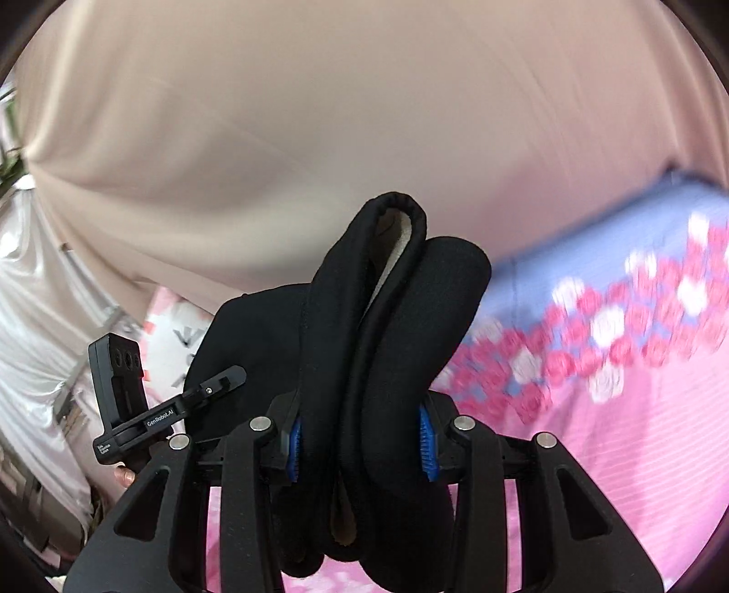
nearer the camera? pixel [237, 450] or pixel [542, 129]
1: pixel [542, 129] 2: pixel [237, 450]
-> 2
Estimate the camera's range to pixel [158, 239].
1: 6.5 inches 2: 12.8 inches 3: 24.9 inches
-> 2
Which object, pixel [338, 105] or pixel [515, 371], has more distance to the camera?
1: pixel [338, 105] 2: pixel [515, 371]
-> 2
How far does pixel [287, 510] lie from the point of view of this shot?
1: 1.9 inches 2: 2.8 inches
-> 2
